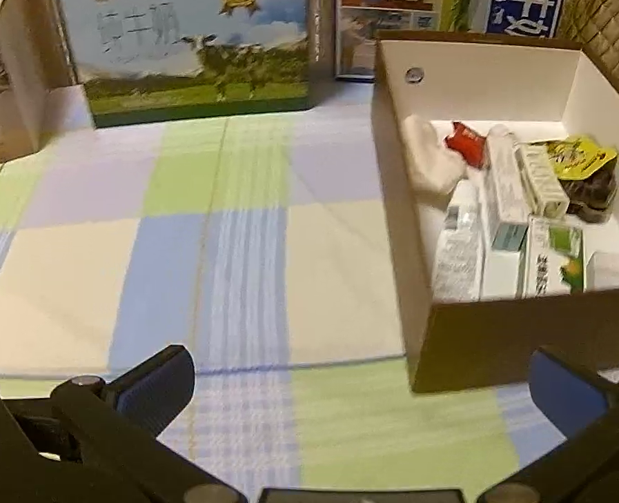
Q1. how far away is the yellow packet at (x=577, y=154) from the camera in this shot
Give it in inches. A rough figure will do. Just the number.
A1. 19

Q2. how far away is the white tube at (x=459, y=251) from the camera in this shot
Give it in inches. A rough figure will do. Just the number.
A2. 17

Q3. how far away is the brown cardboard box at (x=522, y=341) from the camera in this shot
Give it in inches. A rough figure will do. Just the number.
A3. 12

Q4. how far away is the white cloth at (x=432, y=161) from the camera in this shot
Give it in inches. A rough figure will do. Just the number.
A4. 18

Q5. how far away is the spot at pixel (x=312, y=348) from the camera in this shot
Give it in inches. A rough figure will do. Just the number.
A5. 15

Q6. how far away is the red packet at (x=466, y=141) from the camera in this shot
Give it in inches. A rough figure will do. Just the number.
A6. 20

